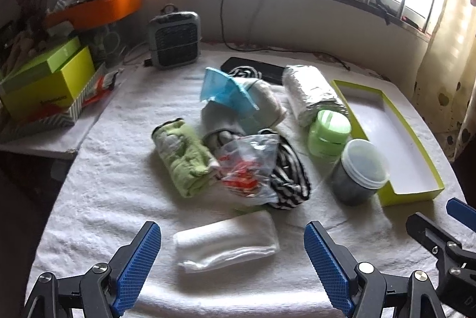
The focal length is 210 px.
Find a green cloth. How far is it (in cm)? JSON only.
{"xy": [183, 156], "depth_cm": 25.1}
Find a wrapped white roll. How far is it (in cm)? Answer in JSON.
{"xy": [311, 91], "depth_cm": 29.6}
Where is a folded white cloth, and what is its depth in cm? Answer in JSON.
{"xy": [226, 245], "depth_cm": 19.5}
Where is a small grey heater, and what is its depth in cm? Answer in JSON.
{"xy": [175, 40], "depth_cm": 39.0}
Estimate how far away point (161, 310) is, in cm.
16.4
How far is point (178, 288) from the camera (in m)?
0.183
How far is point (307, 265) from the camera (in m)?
0.201
